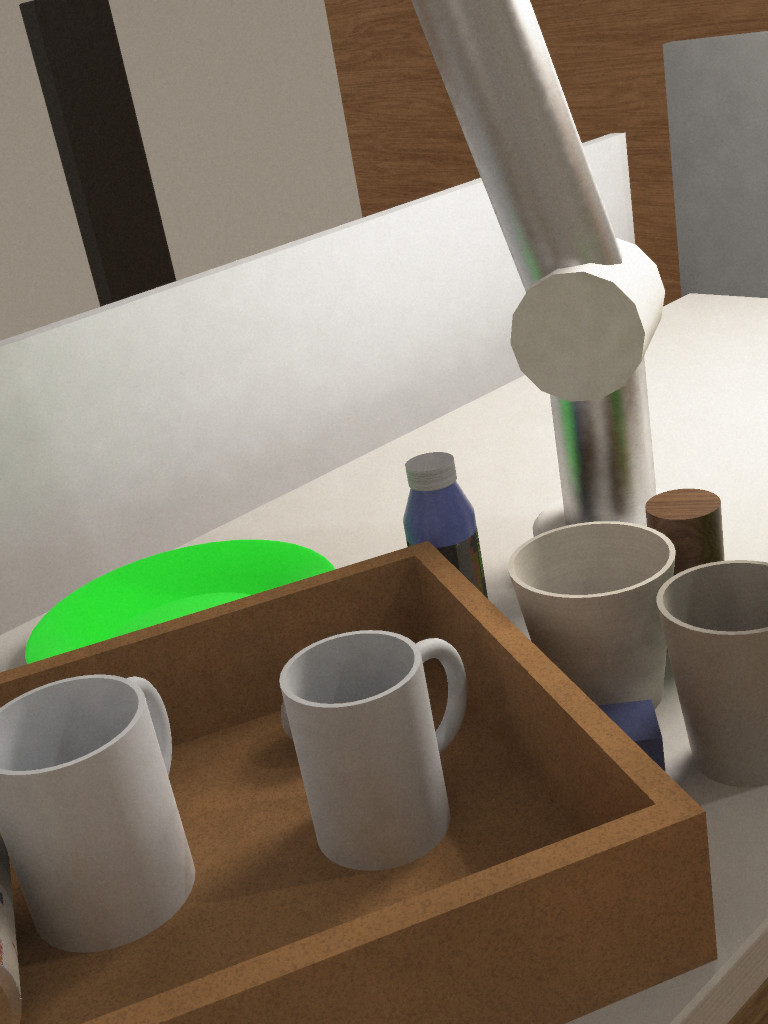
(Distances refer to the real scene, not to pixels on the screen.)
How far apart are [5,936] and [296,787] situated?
18.2cm

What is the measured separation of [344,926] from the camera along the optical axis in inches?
17.47

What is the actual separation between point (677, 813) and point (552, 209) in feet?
1.252

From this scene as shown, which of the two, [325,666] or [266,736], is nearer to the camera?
[325,666]

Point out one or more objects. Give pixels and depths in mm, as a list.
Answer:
- mug (373, 744): 550 mm

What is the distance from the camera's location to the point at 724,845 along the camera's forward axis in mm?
557

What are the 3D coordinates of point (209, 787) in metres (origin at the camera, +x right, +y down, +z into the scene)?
(-0.095, 0.151, 0.664)

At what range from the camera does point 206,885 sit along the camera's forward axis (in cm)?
58.9

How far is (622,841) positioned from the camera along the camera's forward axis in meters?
0.460

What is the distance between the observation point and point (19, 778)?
523mm

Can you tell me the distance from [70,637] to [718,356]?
686mm

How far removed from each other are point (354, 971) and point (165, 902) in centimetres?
16.2

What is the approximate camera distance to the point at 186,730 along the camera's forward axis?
2.320 ft

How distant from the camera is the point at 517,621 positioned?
30.63 inches

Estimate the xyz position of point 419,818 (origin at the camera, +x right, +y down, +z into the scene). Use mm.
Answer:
(17, 145, 575)

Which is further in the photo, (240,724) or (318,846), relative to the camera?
(240,724)

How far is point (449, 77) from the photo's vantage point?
705 millimetres

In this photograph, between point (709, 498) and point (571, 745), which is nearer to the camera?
point (571, 745)
